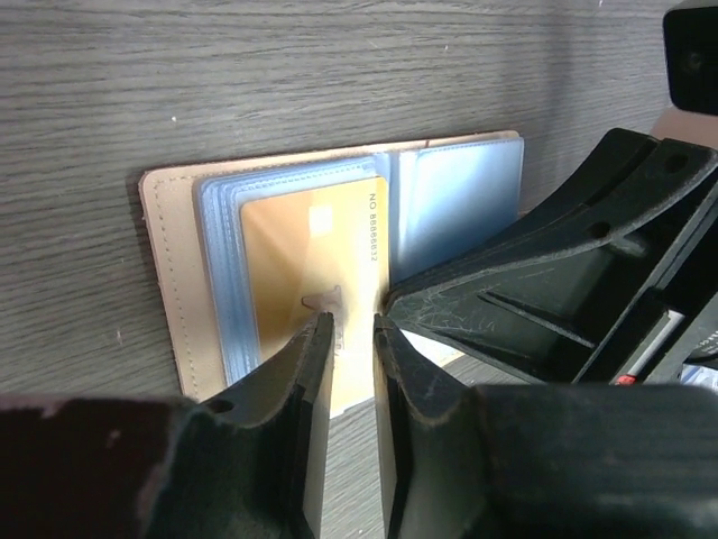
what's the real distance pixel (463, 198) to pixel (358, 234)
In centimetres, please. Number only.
5.6
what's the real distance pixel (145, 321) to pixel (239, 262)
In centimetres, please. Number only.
3.1
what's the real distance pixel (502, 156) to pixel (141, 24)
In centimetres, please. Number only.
14.5
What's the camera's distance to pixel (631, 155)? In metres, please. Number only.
0.160
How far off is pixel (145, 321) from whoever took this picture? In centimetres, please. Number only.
12.6
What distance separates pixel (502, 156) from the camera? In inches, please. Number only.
7.6
